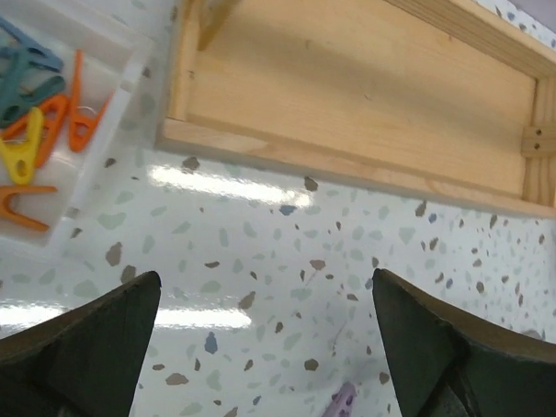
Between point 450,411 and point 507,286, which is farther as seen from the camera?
point 507,286

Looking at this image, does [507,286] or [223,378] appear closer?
[223,378]

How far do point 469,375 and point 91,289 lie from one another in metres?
0.304

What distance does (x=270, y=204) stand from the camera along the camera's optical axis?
0.371 m

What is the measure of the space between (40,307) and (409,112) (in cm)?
43.5

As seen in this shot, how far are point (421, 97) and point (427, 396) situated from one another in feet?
1.413

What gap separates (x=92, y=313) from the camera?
0.321 feet

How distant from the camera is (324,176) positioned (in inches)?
15.61

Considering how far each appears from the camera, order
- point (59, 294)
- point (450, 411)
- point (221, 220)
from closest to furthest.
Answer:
point (450, 411) → point (59, 294) → point (221, 220)

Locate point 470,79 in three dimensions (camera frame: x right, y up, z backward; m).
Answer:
(0.269, 0.180, -0.492)

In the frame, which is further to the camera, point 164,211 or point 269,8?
point 269,8

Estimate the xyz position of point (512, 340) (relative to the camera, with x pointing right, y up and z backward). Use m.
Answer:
(0.051, -0.029, -0.075)

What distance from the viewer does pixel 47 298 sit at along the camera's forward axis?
288mm

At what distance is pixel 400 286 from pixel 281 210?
262 millimetres

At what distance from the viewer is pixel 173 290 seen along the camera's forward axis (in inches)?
13.03

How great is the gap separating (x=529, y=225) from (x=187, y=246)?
558 millimetres

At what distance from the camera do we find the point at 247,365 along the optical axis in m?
0.366

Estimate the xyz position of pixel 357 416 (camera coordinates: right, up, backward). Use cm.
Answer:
(9.7, -25.7, -43.1)

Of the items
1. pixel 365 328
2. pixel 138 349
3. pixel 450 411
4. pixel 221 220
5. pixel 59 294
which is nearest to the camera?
pixel 450 411

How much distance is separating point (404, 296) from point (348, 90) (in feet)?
1.103

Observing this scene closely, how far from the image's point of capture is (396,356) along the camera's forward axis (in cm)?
11.8

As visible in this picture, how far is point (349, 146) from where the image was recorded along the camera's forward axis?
0.406m

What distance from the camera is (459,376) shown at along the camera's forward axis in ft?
0.250
